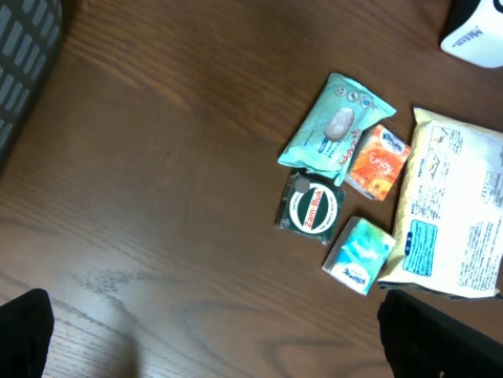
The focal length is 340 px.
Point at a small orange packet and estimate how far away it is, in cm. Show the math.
Position in the image: (384, 152)
Edges: (361, 193), (392, 133)
Apparent size = √((392 − 361)² + (193 − 133)²) = 68 px
Actual size ≈ 7.6 cm
Depth = focal length × actual size / apparent size = 340 × 7.6 / 68 = 38.0 cm
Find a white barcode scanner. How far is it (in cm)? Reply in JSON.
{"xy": [496, 29], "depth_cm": 37.8}
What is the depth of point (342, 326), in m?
0.409
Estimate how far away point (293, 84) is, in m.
0.404
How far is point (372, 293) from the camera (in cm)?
41.4
